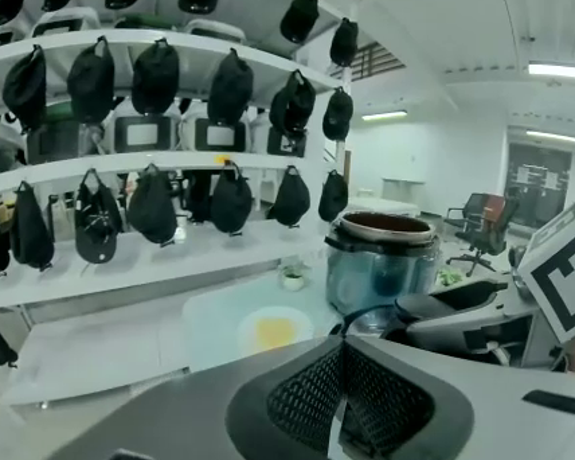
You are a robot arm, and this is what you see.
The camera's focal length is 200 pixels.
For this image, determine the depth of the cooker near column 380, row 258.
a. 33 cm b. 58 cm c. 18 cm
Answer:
a
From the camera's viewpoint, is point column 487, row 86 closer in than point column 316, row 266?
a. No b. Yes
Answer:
a
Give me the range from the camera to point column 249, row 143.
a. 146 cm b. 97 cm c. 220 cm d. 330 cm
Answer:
b
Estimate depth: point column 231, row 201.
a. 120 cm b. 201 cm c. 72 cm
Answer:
c
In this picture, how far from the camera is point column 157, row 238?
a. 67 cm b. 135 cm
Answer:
a
